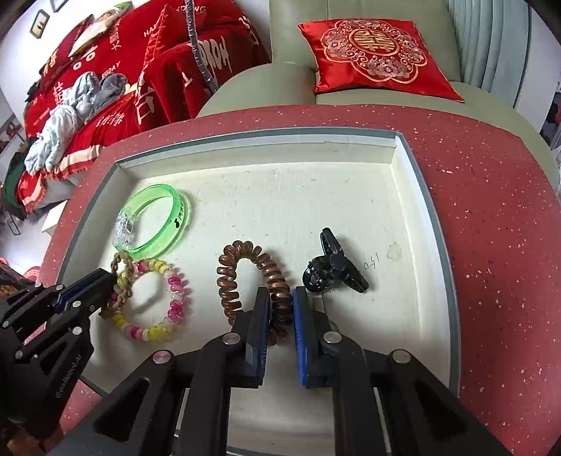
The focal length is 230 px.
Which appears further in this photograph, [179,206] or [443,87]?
[443,87]

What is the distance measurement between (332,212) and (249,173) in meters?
0.082

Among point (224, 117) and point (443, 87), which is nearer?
point (224, 117)

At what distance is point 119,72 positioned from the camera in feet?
2.772

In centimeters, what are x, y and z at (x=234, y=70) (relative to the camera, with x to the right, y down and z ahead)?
(-19.0, -66.3, 78.0)

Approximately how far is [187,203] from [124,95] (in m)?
1.181

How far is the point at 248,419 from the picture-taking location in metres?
0.095

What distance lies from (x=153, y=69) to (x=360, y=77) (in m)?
0.545

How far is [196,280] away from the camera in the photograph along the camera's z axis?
14.7 cm

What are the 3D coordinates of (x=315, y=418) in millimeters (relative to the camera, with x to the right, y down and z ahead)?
(20, 104, 92)

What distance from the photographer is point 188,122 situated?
0.939 ft

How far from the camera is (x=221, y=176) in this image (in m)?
0.200

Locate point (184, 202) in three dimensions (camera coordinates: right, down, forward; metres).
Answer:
(-0.082, -0.022, 0.182)

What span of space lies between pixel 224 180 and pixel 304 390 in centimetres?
17.4

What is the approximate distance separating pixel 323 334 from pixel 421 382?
4.1 centimetres

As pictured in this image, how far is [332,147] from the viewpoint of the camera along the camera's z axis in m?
0.179

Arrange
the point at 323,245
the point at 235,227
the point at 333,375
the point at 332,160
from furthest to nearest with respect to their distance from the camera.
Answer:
the point at 332,160 → the point at 235,227 → the point at 323,245 → the point at 333,375

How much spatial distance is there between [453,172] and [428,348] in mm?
169

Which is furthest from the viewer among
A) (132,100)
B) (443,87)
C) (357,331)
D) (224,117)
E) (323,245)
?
(132,100)

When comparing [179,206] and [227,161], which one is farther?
[227,161]

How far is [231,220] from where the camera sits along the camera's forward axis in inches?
6.71

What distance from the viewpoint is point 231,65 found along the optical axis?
2.456 ft

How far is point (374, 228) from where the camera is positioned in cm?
15.1
